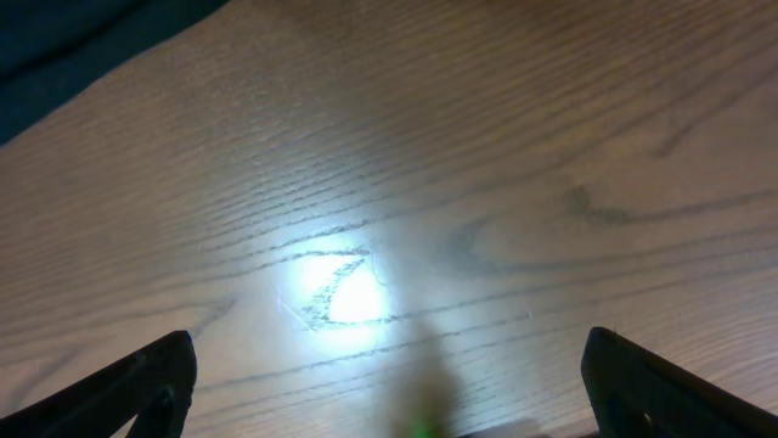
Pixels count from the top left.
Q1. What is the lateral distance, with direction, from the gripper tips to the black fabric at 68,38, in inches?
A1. left 6.0

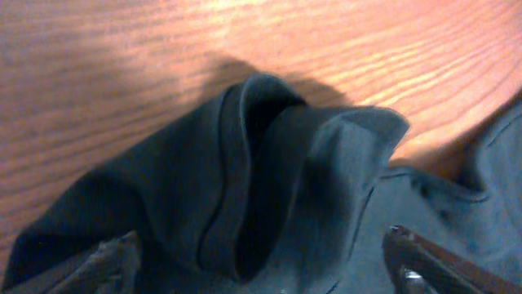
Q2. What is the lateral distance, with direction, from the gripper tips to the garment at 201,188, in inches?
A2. left 0.9

